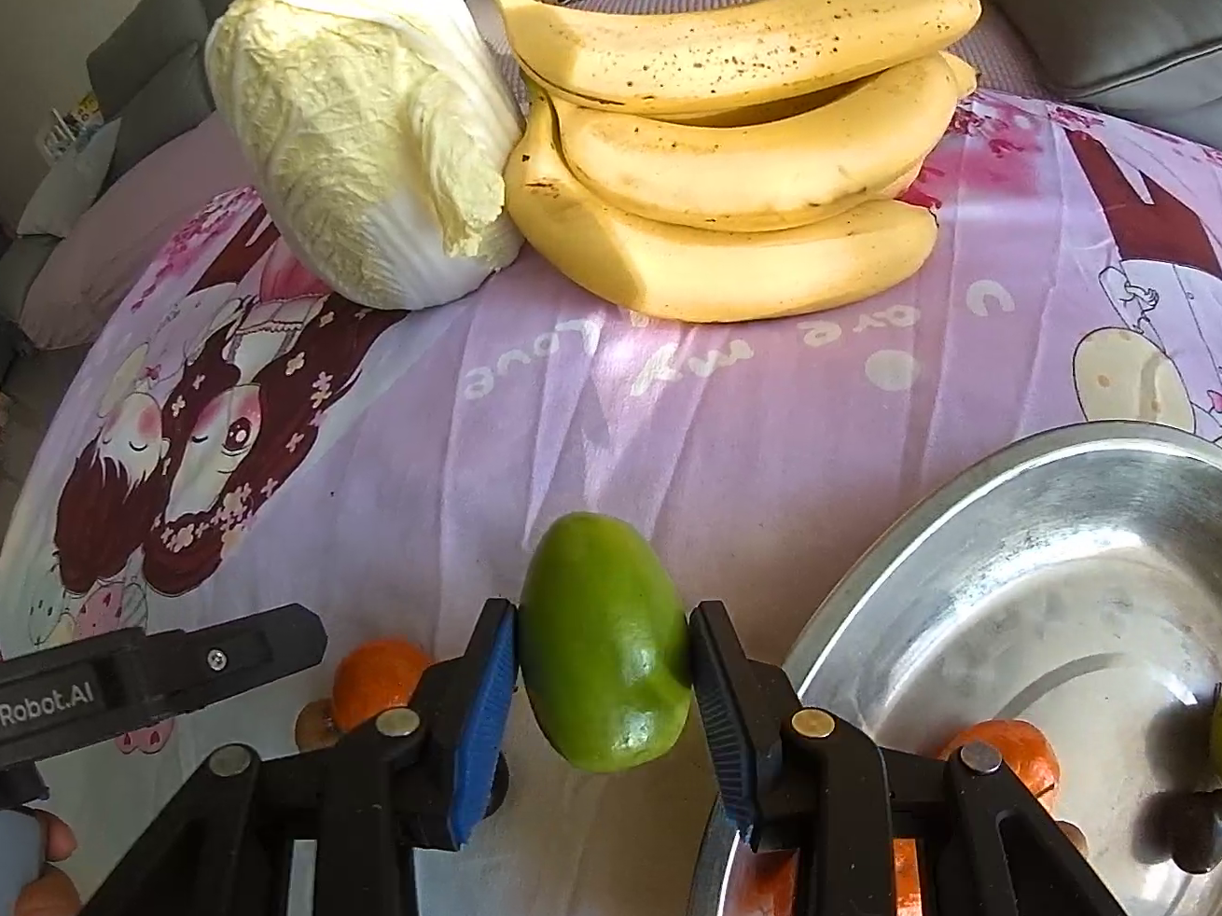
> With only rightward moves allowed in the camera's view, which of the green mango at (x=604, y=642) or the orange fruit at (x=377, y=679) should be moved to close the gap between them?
the orange fruit
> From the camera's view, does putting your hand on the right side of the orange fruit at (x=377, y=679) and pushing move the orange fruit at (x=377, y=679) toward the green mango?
no
